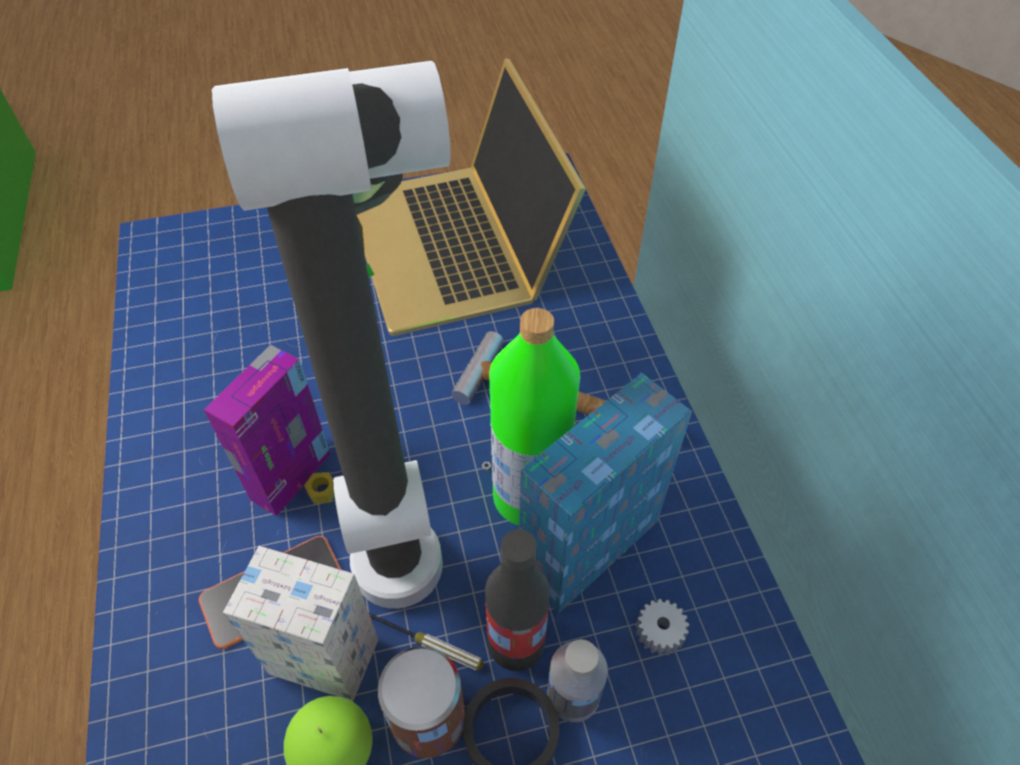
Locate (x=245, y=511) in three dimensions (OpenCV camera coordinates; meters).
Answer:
(-0.314, 0.153, 0.947)

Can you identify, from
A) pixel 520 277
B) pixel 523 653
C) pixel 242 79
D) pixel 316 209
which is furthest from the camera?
pixel 242 79

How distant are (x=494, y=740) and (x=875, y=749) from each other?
2.019 ft

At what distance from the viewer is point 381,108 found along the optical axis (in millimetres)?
547

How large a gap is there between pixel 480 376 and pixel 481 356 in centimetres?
3.0

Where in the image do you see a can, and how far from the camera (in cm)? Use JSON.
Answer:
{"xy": [422, 701], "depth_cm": 70.8}

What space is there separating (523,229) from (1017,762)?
0.86m

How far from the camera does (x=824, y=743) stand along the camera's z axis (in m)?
0.79

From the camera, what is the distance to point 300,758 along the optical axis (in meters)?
0.72

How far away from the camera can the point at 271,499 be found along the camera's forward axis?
0.92m

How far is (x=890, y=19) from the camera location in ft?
10.28

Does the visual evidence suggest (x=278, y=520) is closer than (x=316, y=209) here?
No

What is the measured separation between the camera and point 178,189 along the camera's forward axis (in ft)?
8.51

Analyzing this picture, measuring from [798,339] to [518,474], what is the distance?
1.553ft

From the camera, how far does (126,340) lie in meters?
1.11

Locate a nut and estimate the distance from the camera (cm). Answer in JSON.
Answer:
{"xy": [317, 482], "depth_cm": 96.2}

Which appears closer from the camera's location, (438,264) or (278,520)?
(278,520)

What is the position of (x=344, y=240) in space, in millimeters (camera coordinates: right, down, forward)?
(-113, -97, 545)

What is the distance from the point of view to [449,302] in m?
1.14
